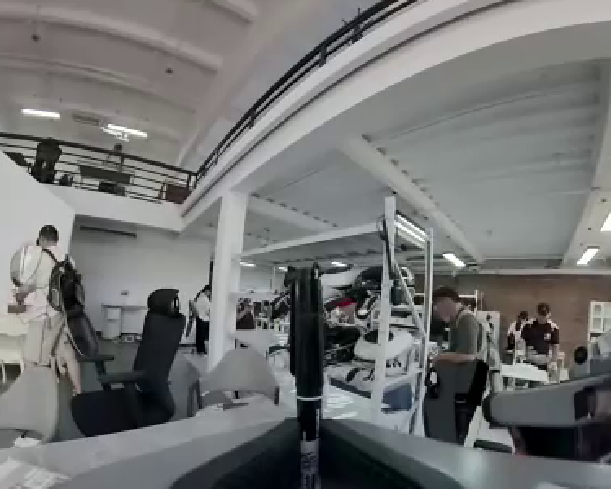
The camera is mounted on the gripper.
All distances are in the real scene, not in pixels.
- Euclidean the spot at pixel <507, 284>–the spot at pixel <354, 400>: 5.4 m
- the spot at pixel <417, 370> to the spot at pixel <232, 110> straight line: 5.8 m
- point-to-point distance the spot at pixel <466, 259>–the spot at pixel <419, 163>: 3.9 m
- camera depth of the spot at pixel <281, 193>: 3.7 m
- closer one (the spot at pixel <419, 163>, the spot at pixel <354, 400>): The spot at pixel <354, 400>
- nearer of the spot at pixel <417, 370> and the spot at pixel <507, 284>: The spot at pixel <417, 370>
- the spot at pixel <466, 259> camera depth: 5.2 m
